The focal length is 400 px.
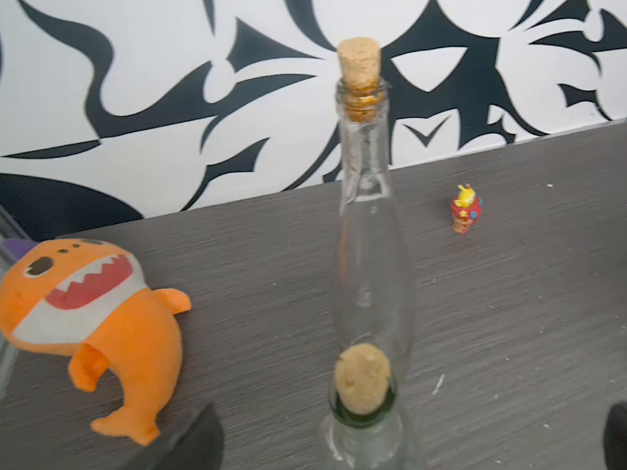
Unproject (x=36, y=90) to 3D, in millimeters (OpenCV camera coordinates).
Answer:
(-293, -153, 515)

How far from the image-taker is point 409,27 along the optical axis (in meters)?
0.51

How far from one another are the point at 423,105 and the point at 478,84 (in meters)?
0.10

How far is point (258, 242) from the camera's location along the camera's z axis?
58.9cm

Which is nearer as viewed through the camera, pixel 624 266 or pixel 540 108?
pixel 624 266

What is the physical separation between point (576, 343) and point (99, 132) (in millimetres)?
617

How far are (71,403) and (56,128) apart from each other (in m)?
0.29

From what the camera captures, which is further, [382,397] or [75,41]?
[75,41]

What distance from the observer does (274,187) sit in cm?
65.2

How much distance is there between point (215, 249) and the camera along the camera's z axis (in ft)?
1.94

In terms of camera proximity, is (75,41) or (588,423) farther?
(75,41)

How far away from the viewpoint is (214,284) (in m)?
0.55

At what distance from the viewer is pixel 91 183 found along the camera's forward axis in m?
0.61

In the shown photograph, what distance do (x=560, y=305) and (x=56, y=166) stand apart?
646 millimetres

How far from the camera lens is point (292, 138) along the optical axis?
0.60 m

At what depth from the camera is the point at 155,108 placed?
0.55 meters

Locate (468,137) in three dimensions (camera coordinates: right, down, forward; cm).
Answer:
(26.7, -15.6, 64.1)

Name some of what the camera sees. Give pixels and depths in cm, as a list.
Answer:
- orange shark plush [87,315]: 45.4 cm
